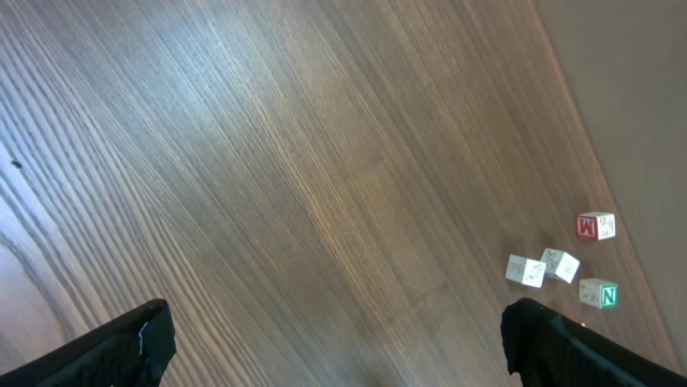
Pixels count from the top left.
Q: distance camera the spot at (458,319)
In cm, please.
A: 42
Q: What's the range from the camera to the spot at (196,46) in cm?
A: 33
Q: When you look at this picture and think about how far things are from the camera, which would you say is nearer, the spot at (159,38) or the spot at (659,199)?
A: spot at (159,38)
